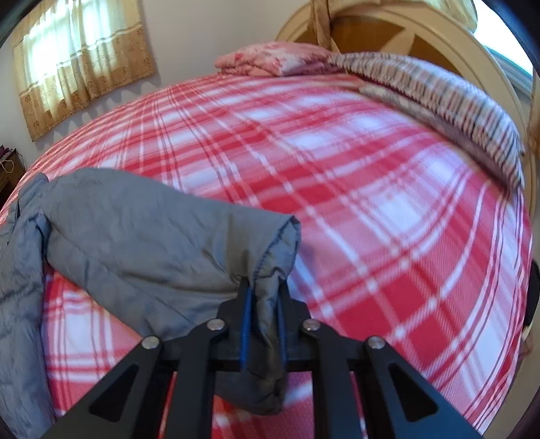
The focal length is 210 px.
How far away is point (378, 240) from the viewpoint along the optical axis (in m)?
0.164

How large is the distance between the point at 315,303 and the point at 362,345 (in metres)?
0.071

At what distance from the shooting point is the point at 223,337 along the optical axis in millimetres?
68

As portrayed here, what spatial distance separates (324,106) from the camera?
43.1 cm

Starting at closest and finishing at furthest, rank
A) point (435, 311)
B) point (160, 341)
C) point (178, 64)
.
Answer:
1. point (160, 341)
2. point (435, 311)
3. point (178, 64)

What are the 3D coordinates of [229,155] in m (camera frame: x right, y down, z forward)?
(-0.056, -0.090, 0.287)

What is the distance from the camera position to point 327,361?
0.176 feet

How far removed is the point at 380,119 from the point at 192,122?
40.7 centimetres

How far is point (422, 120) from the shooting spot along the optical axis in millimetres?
386

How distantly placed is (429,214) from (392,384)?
0.661ft

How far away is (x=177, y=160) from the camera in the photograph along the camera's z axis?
0.295 m

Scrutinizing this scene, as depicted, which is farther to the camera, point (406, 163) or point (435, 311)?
point (406, 163)

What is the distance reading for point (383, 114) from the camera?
0.399 meters

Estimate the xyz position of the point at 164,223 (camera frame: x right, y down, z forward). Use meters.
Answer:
(-0.092, 0.003, 0.171)

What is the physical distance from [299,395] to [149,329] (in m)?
0.103

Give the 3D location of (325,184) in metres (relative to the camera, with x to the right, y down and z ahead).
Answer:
(0.059, -0.038, 0.221)

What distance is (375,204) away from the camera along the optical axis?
196 millimetres

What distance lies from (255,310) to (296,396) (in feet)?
0.207

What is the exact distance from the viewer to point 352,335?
4.56 inches

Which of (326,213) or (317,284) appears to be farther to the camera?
(326,213)

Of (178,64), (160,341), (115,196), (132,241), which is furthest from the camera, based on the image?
(178,64)

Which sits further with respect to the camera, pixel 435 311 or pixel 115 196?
pixel 115 196

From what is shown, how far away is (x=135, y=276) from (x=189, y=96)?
70.5 cm
